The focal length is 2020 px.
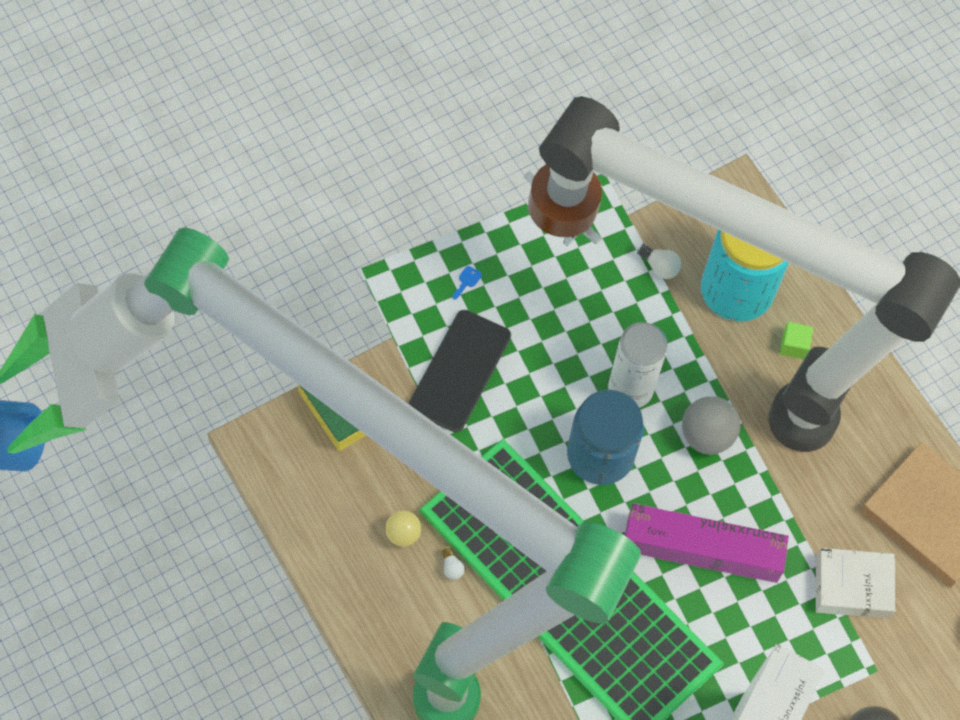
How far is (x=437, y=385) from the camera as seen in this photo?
7.712 ft

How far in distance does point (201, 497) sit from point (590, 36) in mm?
1011

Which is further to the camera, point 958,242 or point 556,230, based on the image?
point 958,242

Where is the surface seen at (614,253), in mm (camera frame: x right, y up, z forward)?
(163, 129, 2440)

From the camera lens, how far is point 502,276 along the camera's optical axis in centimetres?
242.1

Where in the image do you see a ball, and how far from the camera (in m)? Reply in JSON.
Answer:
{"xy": [711, 425], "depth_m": 2.285}

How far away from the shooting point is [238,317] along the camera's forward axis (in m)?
1.817

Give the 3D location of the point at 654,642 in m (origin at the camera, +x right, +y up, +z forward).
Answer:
(0.193, -0.312, 2.229)

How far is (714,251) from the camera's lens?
2.323 m

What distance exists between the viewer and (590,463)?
226.2 centimetres

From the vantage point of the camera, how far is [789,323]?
7.806ft

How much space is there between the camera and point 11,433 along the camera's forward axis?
82.29 inches

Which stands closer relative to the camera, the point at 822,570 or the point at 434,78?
the point at 822,570

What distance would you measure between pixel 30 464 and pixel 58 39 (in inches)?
52.89

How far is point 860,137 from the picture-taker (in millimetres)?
3281

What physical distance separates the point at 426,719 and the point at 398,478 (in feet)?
0.954

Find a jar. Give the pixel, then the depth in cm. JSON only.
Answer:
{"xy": [740, 278], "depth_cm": 230.5}

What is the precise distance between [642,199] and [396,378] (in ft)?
3.174
